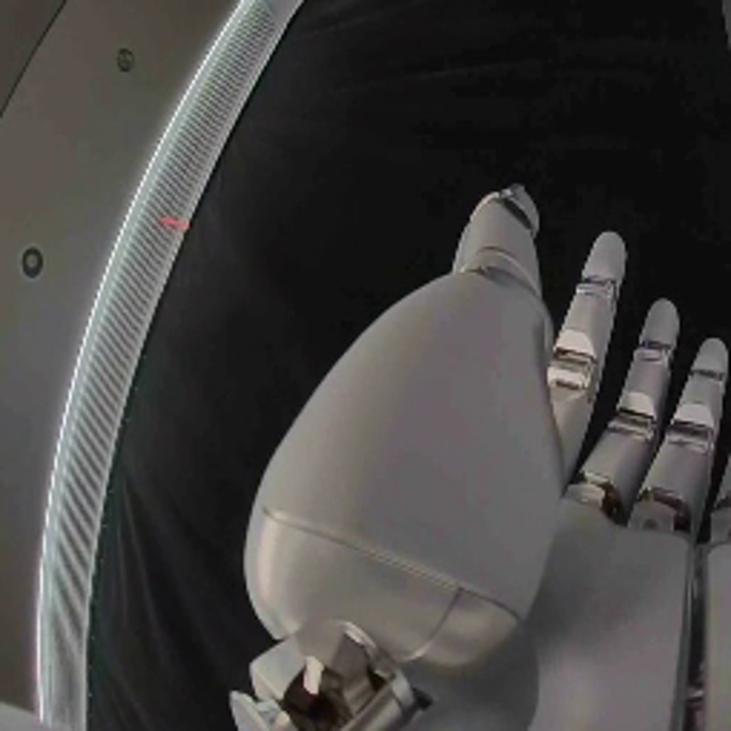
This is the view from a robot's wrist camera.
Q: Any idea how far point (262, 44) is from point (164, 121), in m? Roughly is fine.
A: Roughly 0.49 meters.
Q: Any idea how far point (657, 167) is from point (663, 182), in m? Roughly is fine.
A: Roughly 0.03 meters.
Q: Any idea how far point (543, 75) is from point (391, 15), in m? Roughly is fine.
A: Roughly 0.63 meters.
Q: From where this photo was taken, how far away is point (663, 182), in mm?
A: Roughly 465 millimeters.
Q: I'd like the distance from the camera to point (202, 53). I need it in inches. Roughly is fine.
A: Roughly 50 inches.
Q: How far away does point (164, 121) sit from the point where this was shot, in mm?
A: Roughly 1281 millimeters.
